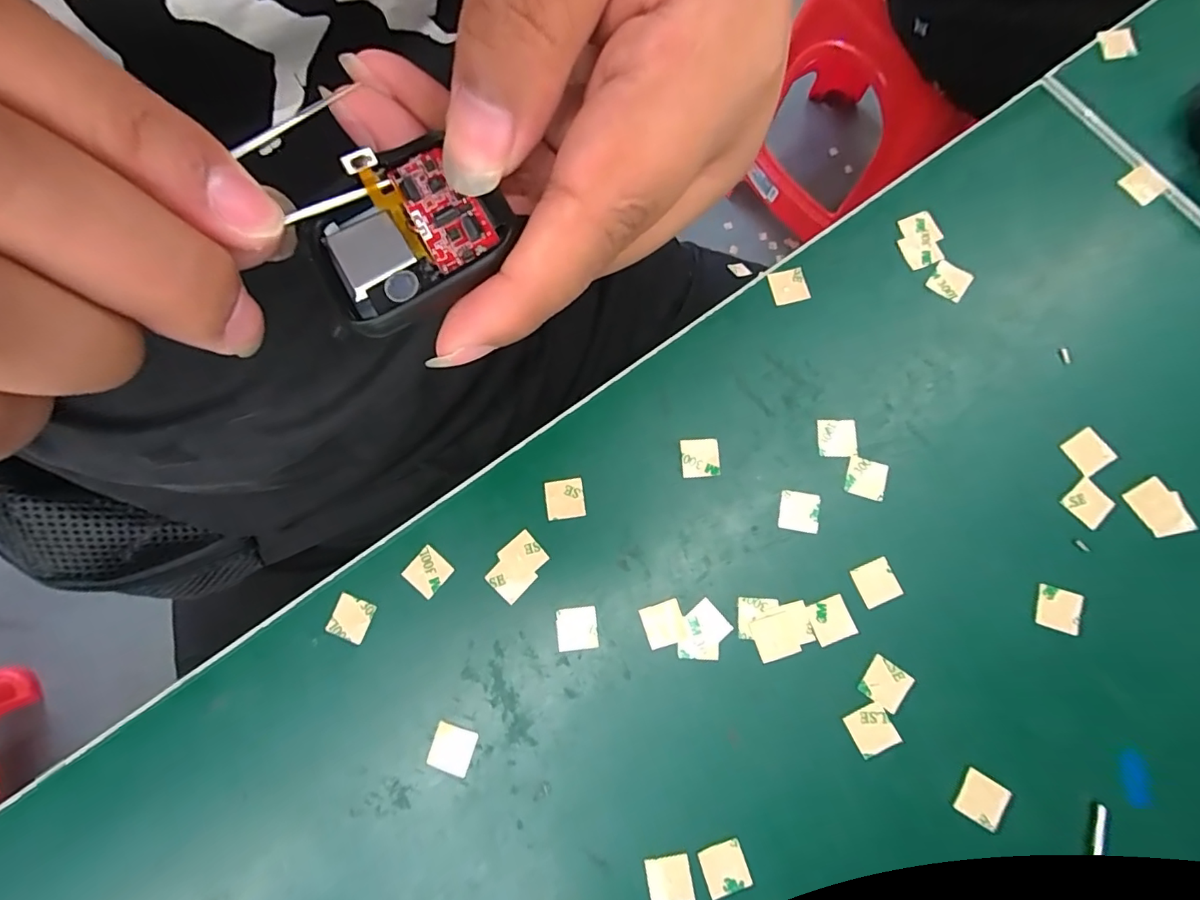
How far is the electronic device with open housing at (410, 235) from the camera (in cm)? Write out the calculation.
Opposite edges: (343, 317), (504, 196)
Real size ~ 4.4 cm
Apparent size = sqrt((504 - 343)**2 + (317 - 196)**2) = 201 px
Focal length ~ 510 px
Distance = focal length * real size / apparent size = 510 * 4.4 / 201 = 11.2 cm
